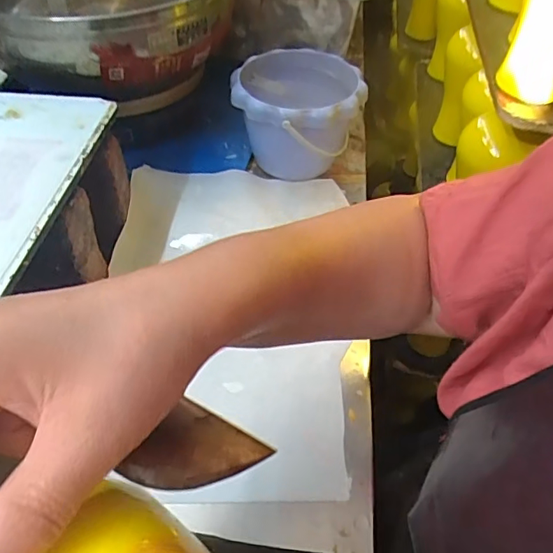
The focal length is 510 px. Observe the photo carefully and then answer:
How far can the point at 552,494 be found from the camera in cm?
20.8

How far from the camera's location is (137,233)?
1.996 ft

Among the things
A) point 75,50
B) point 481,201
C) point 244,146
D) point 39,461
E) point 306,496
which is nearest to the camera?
point 39,461

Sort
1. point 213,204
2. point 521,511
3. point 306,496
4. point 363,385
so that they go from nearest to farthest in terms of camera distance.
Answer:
point 521,511 → point 306,496 → point 363,385 → point 213,204

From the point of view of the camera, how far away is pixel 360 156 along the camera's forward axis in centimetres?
70.4

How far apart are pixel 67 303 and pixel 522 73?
19.67 inches

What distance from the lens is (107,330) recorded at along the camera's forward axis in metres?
0.173

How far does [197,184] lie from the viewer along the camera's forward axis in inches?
25.08

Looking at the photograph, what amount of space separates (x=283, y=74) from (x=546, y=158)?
47.0 centimetres

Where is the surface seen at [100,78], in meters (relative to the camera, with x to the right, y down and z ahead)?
(-0.186, -0.210, 0.539)

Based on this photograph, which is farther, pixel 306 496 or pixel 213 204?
pixel 213 204

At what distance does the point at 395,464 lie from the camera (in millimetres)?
462

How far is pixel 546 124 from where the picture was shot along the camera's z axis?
1.564ft

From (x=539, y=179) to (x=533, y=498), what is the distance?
152 mm

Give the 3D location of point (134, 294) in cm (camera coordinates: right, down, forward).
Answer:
(-5.2, 0.7, 18.5)

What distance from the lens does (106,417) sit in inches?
6.55

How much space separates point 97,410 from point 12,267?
0.248 meters

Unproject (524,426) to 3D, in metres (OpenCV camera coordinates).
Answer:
(0.114, 0.069, 0.235)

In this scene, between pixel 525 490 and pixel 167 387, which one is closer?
pixel 167 387

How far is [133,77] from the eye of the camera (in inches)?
21.57

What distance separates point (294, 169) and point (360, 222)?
1.134 ft

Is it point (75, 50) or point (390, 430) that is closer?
point (75, 50)

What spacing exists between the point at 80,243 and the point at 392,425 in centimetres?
75.0
